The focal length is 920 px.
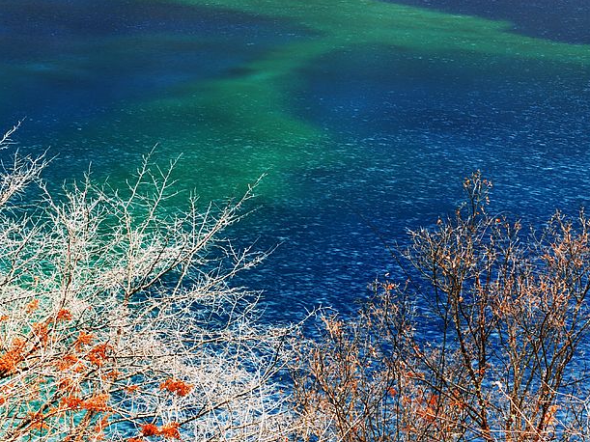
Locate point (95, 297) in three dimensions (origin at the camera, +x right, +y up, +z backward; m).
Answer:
(-4.66, -1.79, -21.37)

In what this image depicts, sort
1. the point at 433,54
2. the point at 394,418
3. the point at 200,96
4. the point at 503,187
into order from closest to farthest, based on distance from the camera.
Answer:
the point at 394,418 < the point at 503,187 < the point at 200,96 < the point at 433,54

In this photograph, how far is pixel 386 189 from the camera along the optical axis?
34.4m

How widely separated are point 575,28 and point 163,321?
43.8 m

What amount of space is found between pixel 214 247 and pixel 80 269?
8042 millimetres

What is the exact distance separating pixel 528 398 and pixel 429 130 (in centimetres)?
2095

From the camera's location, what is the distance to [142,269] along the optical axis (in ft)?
77.4

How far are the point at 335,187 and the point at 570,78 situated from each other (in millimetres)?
19951

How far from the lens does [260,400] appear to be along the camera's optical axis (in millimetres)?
18405

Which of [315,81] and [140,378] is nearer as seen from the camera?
[140,378]

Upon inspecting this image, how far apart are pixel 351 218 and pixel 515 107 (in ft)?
51.9

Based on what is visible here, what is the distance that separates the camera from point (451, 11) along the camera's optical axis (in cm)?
6319

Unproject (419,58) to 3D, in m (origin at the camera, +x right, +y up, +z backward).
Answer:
(6.87, 8.98, -51.11)

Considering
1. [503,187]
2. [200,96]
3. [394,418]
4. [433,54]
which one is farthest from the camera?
[433,54]

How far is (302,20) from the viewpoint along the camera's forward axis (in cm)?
5894

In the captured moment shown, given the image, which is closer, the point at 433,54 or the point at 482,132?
the point at 482,132

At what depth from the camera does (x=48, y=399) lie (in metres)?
17.1

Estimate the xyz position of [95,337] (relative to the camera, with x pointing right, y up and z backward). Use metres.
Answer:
(-4.19, -2.44, -19.22)

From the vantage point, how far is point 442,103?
144 feet

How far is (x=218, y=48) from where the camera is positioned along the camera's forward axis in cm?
5180

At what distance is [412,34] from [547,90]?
12216 mm

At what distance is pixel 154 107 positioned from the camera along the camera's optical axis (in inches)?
1663

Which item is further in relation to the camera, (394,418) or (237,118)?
(237,118)
